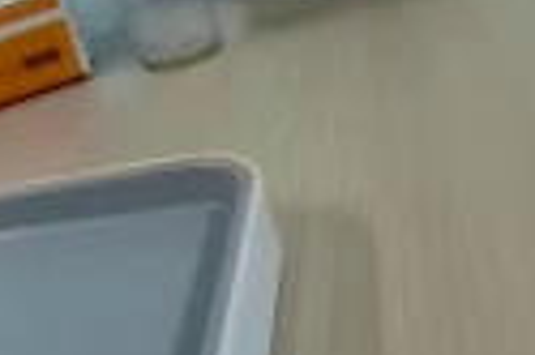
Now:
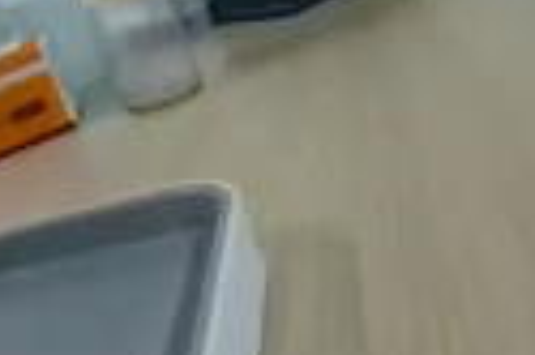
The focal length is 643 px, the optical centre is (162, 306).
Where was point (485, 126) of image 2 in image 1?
[510, 116]
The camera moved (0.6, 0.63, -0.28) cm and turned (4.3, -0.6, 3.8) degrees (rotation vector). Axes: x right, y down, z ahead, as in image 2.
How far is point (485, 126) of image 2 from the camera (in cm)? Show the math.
Same point in image 1: (510, 116)
Lens distortion: too large to triangulate
Depth ≈ 26.0 cm
